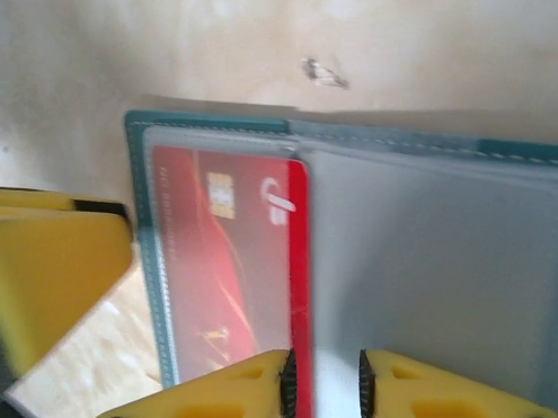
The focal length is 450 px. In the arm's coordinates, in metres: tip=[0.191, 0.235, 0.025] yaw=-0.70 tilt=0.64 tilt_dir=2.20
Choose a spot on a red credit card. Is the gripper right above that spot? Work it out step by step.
Red credit card: pixel (231, 210)
Where the gripper would land: (354, 347)
Offset right in the image ≈ -0.038 m
Offset up in the image ≈ 0.025 m
Image right, in the arm's axes = (cos(yaw), sin(yaw)) = (cos(-0.70), sin(-0.70)) = (0.765, -0.644)
Image up, in the arm's axes = (-sin(yaw), cos(yaw)) = (0.644, 0.765)
Move = offset right · image right + offset up · image up = -0.038 · (0.765, -0.644) + 0.025 · (0.644, 0.765) = (-0.013, 0.044) m
Target = tip + move = (0.191, 0.235) + (-0.013, 0.044) = (0.178, 0.279) m
Distance to move = √((-0.013)² + 0.044²) = 0.046 m
Lined up (within 0.02 m)? 0.046 ≥ 0.02, so no
